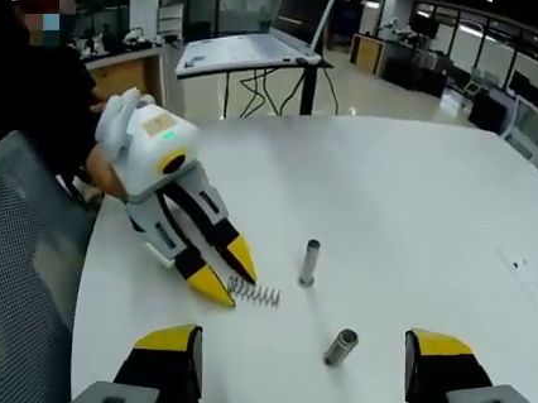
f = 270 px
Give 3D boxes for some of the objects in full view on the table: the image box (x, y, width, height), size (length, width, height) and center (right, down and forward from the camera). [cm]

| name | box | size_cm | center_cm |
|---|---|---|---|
| metal cylinder | [323, 328, 36, 38] | [1.4, 1.4, 5.3] | [5.2, 11.9, 18.2] |
| metal cylinder | [298, 239, 23, 49] | [1.3, 1.0, 5.8] | [3.6, 6.1, 24.5] |

